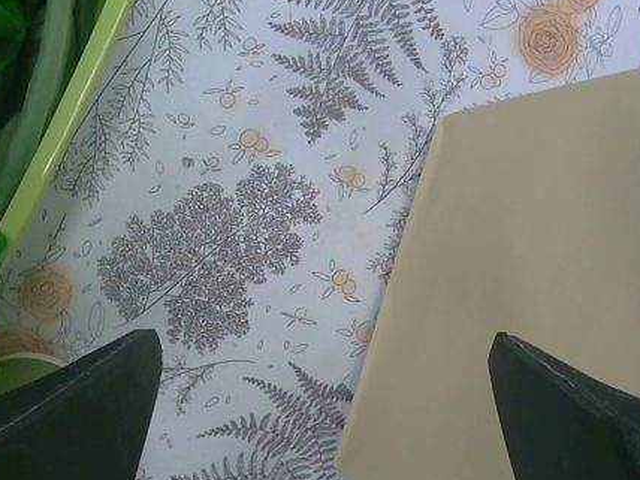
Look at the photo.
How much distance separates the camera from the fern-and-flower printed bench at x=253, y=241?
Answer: 34.0 centimetres
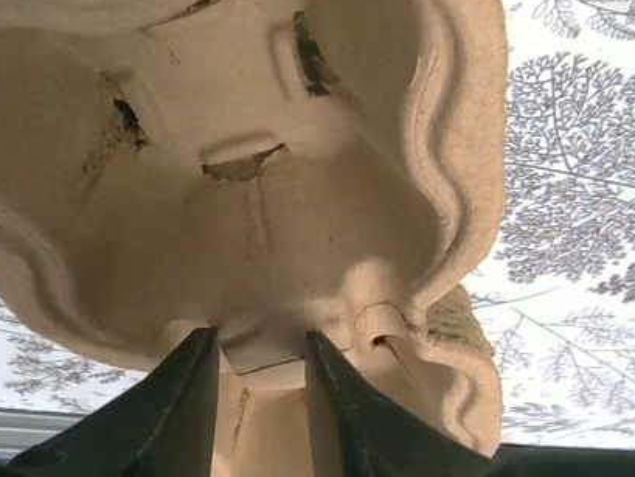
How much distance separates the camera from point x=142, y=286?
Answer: 14.1 centimetres
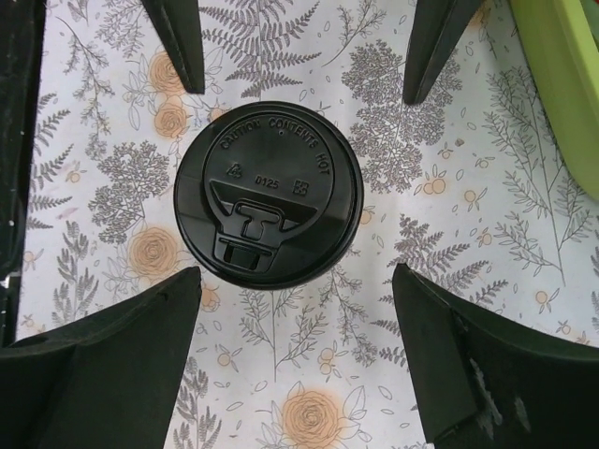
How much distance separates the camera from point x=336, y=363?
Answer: 26.9 centimetres
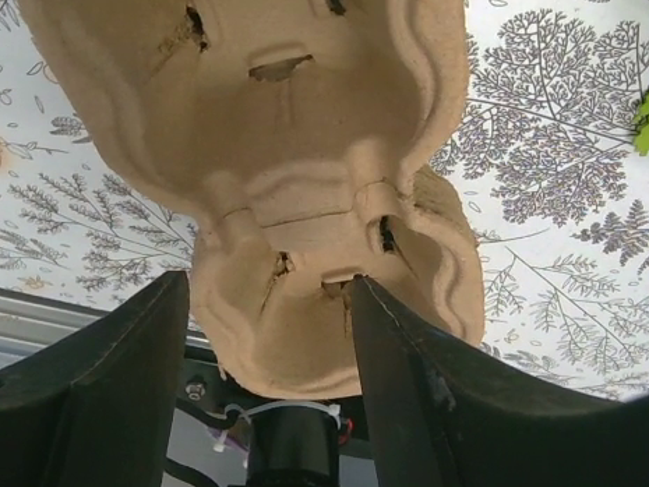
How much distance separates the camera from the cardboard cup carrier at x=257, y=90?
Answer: 18.0 centimetres
